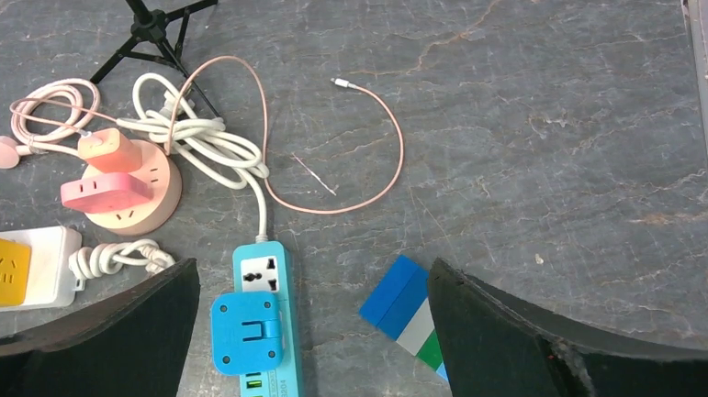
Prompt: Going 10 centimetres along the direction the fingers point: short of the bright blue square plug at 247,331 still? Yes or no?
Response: no

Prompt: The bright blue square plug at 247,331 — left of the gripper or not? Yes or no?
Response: yes

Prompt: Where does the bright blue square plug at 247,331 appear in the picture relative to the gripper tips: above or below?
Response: below

